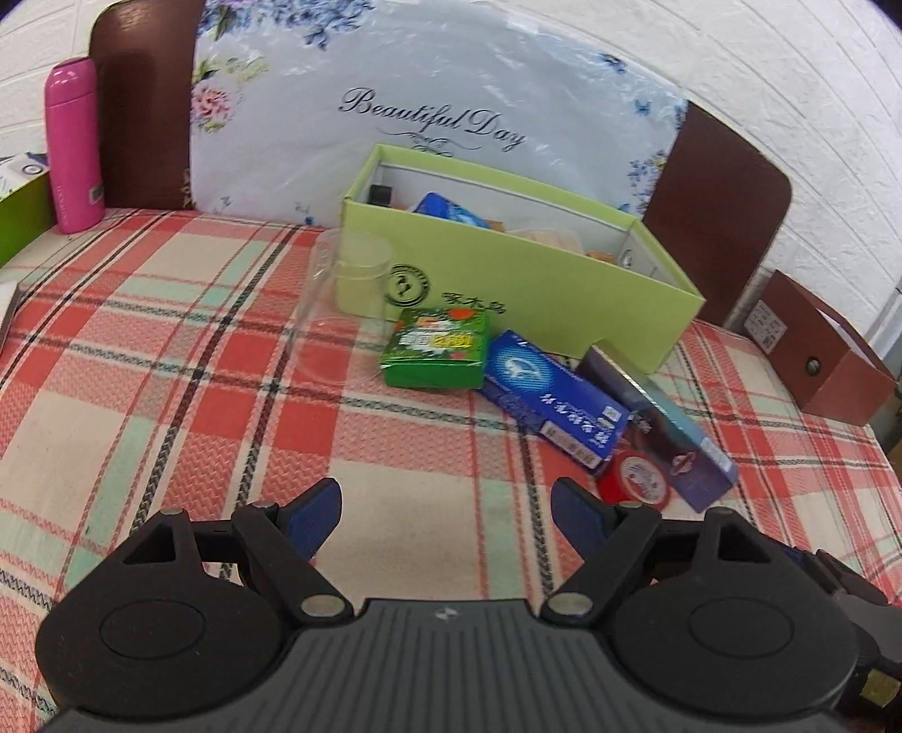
Q1. Which way should the camera pan to push the red tape roll out of the frame as quickly as possible: right or left?
A1. left

Q2. If the green packet at (434, 348) and the red tape roll swapped places, which one would move rightward in the picture, the red tape roll or the green packet at (434, 348)?
A2. the green packet

